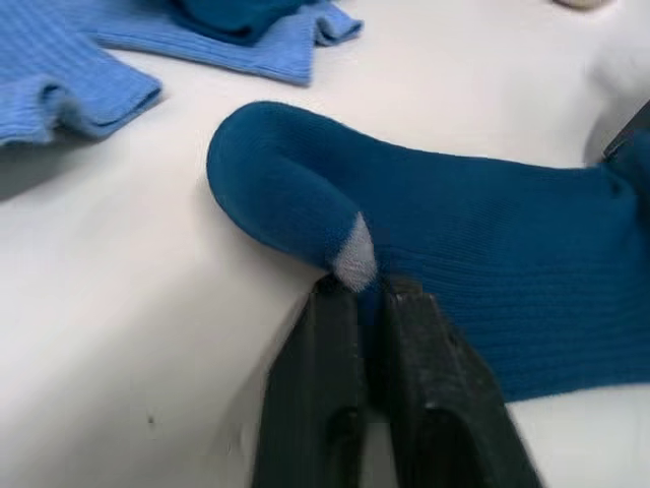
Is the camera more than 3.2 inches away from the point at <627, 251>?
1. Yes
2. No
1. Yes
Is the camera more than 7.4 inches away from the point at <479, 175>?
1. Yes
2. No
2. No
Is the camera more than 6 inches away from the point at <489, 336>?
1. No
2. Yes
1. No
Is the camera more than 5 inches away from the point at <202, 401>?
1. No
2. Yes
1. No
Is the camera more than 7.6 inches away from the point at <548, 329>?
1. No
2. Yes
1. No
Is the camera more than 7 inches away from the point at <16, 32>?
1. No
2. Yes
1. No
